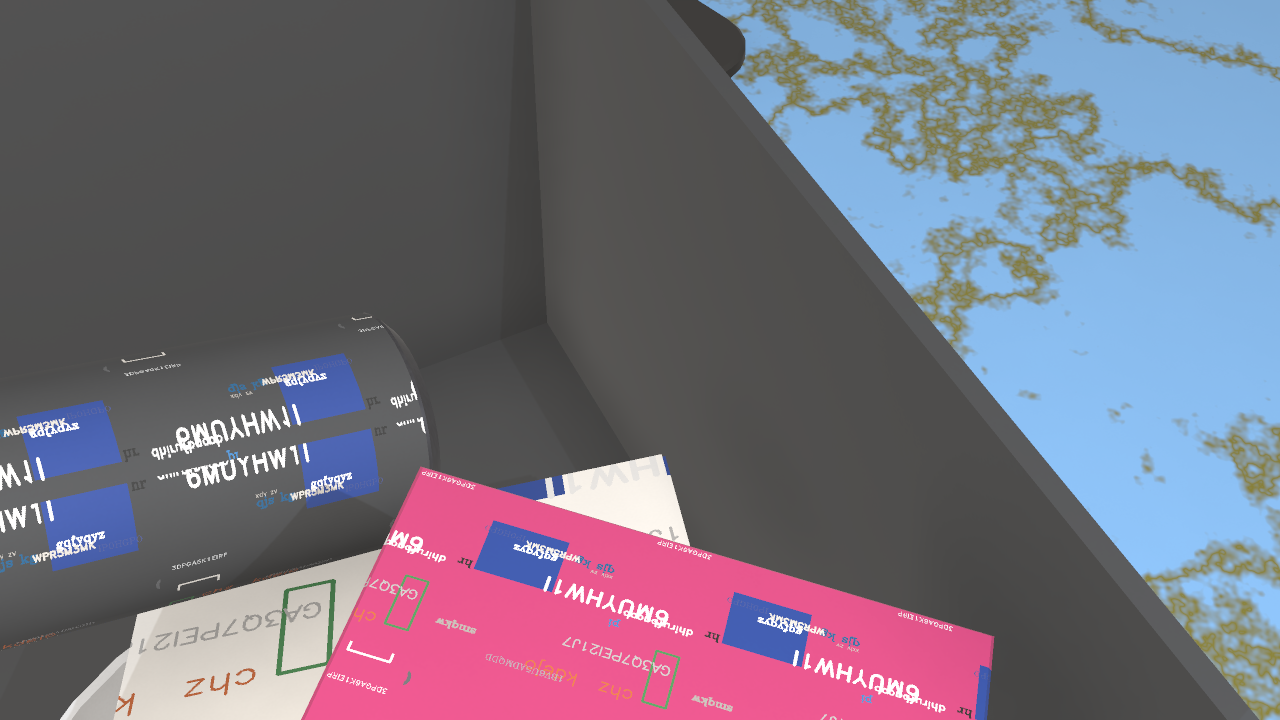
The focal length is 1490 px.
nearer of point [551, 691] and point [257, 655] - point [551, 691]
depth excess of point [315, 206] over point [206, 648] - 0.107 metres
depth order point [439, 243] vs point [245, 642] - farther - point [439, 243]
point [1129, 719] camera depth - 0.300 metres
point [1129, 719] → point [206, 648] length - 0.238 metres
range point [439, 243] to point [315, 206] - 0.056 metres
